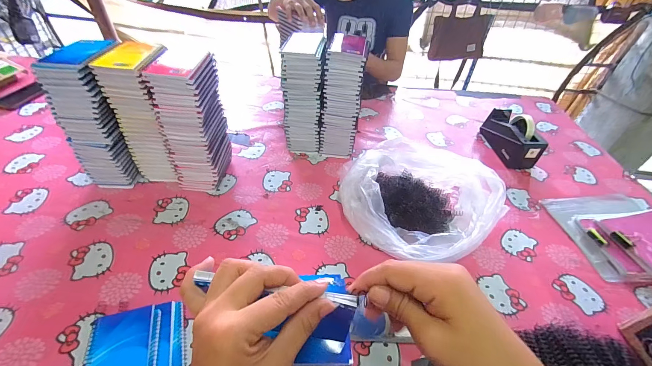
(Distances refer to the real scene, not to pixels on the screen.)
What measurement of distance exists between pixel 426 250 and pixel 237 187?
465 millimetres

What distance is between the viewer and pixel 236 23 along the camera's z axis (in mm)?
1646

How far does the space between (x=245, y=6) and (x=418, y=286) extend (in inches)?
70.78

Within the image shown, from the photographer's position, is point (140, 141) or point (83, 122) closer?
point (83, 122)

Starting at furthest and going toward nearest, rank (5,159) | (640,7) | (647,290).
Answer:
(640,7)
(5,159)
(647,290)

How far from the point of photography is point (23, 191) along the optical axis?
684 mm

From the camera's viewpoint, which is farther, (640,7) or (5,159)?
(640,7)

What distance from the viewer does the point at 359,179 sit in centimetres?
68.9

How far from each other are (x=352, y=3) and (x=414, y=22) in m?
0.596

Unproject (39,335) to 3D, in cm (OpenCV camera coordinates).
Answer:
(-45.8, 24.4, 47.3)

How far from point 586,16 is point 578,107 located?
656 millimetres

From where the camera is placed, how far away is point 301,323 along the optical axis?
21.7cm

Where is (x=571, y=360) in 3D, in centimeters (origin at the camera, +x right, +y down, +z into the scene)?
(35.8, 25.9, 43.1)

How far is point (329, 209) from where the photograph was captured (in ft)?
2.307

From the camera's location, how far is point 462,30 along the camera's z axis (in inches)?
60.77

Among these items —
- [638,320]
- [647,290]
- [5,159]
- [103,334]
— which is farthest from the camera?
[5,159]

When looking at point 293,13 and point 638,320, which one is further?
point 293,13

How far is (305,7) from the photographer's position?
845 mm

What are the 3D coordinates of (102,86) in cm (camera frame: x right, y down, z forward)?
(-43.6, -18.8, 57.8)

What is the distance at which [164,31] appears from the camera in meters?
1.650

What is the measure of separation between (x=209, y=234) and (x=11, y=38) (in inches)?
69.95

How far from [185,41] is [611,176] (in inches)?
79.93

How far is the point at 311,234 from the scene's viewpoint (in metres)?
0.649
